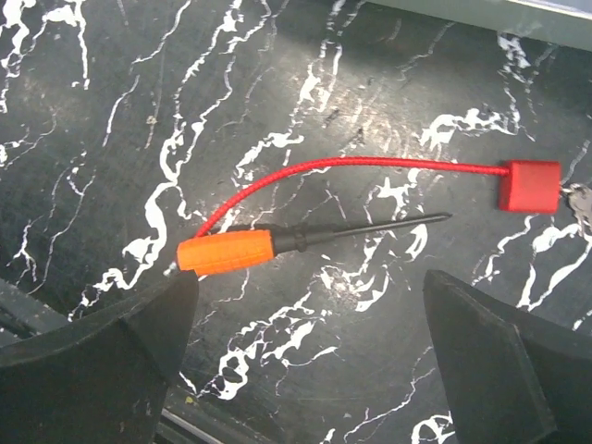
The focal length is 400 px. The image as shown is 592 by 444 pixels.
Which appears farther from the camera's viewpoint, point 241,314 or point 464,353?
point 241,314

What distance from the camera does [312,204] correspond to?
278mm

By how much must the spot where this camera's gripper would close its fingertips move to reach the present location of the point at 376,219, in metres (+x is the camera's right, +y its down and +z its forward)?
(0.051, -0.022, 0.128)

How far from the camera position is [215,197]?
11.14 inches

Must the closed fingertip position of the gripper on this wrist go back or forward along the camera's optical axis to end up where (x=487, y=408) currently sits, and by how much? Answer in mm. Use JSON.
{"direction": "back", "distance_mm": 56}

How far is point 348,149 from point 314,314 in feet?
0.396

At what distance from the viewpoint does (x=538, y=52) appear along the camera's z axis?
250 mm

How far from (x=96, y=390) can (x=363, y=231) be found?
21.5 cm

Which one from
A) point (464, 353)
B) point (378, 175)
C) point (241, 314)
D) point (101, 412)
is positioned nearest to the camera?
point (101, 412)

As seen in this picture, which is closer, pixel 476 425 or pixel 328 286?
pixel 476 425

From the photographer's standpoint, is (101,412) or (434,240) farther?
(434,240)

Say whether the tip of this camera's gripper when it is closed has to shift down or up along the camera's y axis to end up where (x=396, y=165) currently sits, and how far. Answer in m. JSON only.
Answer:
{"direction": "up", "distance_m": 0.059}

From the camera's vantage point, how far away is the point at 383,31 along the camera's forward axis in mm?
256

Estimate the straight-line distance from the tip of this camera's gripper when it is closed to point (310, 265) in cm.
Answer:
13.7

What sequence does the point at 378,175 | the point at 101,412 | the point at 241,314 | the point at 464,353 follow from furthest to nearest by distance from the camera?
1. the point at 241,314
2. the point at 378,175
3. the point at 464,353
4. the point at 101,412

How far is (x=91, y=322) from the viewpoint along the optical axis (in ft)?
0.314

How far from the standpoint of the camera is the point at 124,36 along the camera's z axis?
0.884ft

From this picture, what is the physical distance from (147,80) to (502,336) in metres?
0.266

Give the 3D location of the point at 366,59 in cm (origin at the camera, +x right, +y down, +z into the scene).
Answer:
(4.6, -10.6, 25.9)

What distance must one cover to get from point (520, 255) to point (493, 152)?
7.6cm

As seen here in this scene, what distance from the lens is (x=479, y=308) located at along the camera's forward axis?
3.84 inches

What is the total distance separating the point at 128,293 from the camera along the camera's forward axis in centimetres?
30.1

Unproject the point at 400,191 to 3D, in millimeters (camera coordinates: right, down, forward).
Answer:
(72, -21, 272)

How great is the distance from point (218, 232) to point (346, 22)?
6.44 inches

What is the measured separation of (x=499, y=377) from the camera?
86mm

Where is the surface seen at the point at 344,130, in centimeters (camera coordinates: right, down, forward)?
(3.3, -6.1, 26.8)
